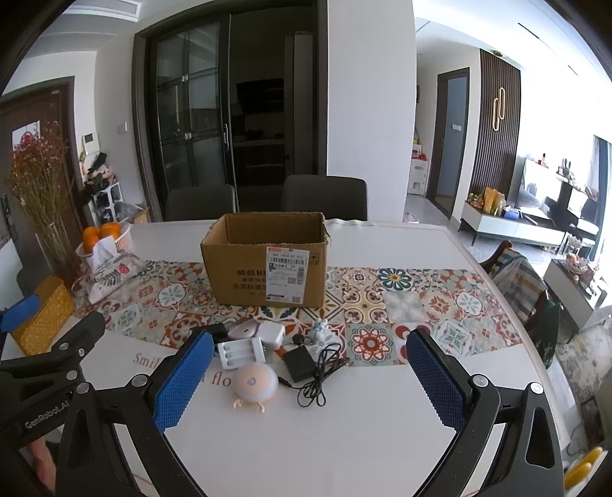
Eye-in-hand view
Q1. Need depth of point (242, 420) from the camera. Give it in cm.
A1. Point (242, 420) sits about 28.9 cm away.

Q2. Camera-to-small figurine at pixel (320, 329) range (cm)?
A2. Roughly 41.4 cm from the viewpoint.

Q3. Estimate the camera's range to the white adapter at pixel (272, 333). Give it in cm.
A3. I'd say 40.0 cm.

Q4. How far back from the lens is the round peach night light at pixel (255, 382) (cm)?
A4. Roughly 31.3 cm.

Q5. How far back from the lens is the open cardboard box at pixel (267, 263) (cm)?
A5. Maybe 42.5 cm.

Q6. Depth of the silver oval case at pixel (244, 329) from the viewer (cm)?
A6. 40.7 cm.

Q7. How much extra depth does point (223, 122) have over point (437, 444) (cm)?
A7. 121.4 cm, approximately.

Q8. How far back from the lens is the white battery charger at pixel (241, 352) (cm)?
A8. I'd say 37.2 cm.

